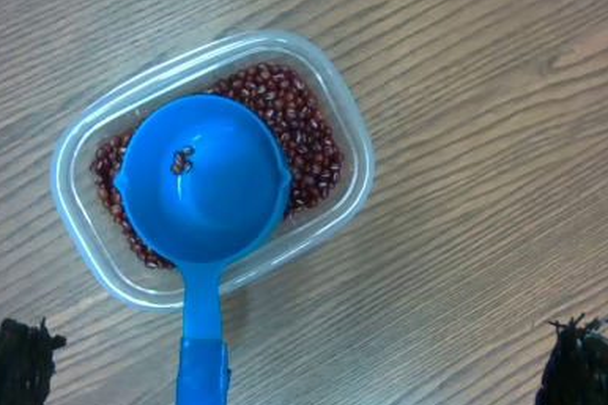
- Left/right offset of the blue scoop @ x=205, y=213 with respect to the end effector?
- The side-to-side move that centers the gripper on the blue scoop @ x=205, y=213 is 5.5 cm left.
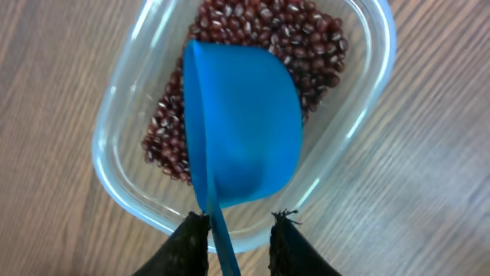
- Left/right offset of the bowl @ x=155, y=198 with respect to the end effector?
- The side-to-side move that centers the gripper on the bowl @ x=155, y=198 is 7.7 cm left.
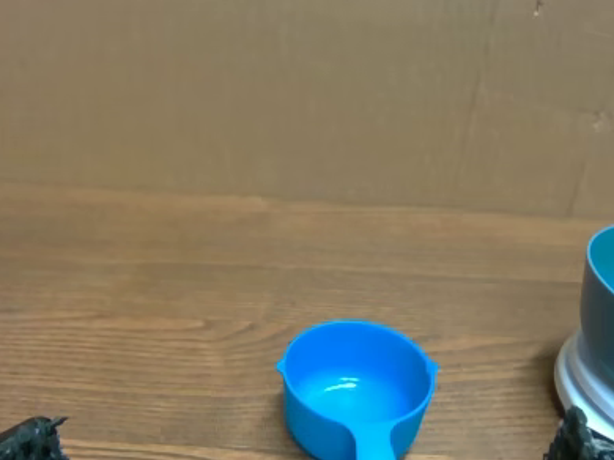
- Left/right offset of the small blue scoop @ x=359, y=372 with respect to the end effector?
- The side-to-side move that centers the gripper on the small blue scoop @ x=359, y=372 is 3.0 cm right.
